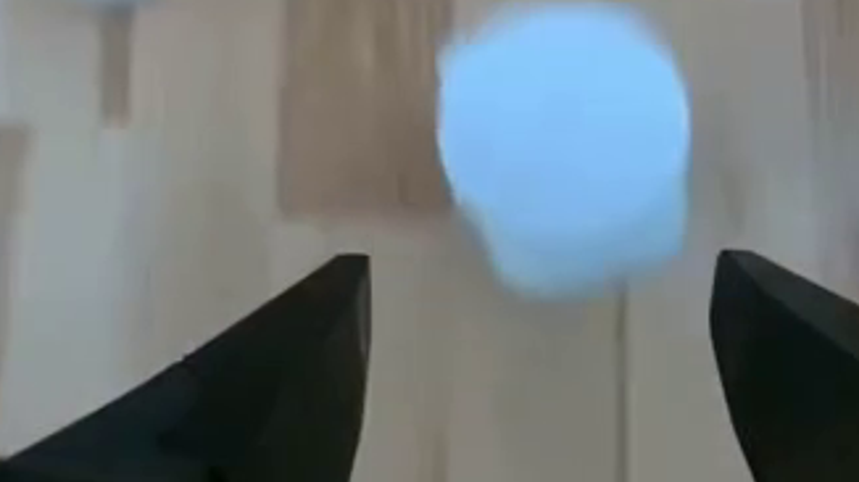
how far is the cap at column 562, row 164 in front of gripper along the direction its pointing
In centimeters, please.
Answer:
2.8
